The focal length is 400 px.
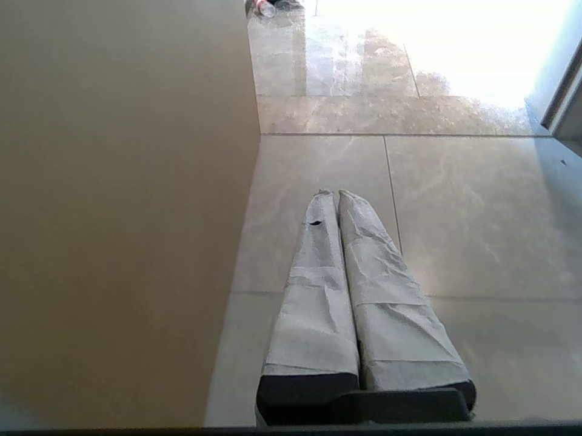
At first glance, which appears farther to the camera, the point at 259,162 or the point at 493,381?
the point at 259,162

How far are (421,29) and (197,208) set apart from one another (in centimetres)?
168.7

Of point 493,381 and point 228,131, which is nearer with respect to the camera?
point 493,381

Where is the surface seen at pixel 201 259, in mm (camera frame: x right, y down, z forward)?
(-154, 72, 687)

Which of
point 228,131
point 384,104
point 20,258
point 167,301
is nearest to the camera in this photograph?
point 20,258

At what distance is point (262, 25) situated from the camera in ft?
6.520

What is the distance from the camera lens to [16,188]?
271 millimetres

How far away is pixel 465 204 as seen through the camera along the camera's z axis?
105.0 centimetres

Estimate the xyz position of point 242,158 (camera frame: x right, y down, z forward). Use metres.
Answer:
(-0.125, -0.152, 1.029)

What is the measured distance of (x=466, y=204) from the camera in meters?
1.053

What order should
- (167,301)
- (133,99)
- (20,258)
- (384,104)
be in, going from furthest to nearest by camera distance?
(384,104), (167,301), (133,99), (20,258)

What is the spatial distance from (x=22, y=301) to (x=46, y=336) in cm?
4.0

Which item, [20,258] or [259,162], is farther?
[259,162]

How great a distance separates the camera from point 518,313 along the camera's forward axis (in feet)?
2.685

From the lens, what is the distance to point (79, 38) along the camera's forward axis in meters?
0.340

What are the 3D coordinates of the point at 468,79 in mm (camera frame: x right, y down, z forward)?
(695, -543, 1529)

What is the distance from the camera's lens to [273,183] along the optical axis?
45.07 inches

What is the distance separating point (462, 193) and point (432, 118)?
376 millimetres

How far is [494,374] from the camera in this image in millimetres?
734

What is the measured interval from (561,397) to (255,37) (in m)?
1.795

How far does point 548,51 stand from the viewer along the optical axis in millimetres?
1248

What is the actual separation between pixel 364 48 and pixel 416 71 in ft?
0.953

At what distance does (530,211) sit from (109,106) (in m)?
1.034
